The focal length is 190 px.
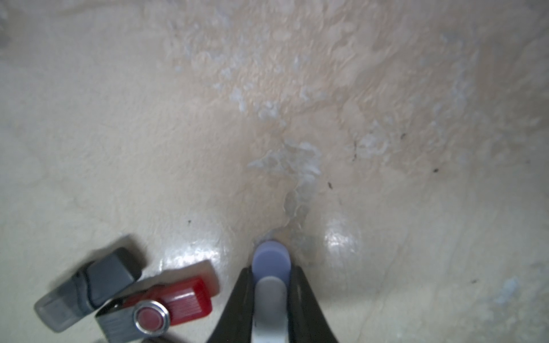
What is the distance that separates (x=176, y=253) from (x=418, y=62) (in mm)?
140

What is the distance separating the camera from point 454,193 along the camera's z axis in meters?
0.092

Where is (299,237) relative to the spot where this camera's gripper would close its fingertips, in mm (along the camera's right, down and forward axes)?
(13, -19, 1)

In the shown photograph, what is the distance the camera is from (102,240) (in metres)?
0.098

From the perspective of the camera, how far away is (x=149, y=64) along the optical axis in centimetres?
8.3

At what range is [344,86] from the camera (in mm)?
84

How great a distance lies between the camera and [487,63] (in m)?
0.082

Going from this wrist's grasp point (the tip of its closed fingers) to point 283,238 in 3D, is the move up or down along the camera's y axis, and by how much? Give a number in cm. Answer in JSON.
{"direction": "up", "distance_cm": 1.9}

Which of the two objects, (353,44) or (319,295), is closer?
(353,44)

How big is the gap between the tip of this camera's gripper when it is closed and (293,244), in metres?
0.019

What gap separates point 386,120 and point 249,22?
0.071 meters

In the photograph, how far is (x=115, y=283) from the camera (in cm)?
9.2

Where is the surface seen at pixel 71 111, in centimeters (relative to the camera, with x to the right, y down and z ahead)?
(-9.1, -2.5, 8.7)

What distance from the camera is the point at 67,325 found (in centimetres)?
9.7

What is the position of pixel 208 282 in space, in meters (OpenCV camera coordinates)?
(-0.033, 0.055, 0.101)

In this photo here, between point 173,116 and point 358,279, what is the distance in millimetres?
118

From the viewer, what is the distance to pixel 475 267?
9.9cm

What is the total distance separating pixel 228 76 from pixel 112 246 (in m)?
0.098

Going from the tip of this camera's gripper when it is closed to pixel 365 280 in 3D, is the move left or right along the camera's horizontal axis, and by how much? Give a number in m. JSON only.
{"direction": "right", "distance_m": 0.048}

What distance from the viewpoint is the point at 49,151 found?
90 mm

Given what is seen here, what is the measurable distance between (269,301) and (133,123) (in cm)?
9.3

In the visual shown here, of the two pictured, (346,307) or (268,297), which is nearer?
(268,297)

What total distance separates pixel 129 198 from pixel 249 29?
0.299 feet

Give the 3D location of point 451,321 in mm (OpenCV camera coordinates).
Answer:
(98, 76, 104)

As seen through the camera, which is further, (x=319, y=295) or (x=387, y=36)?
(x=319, y=295)
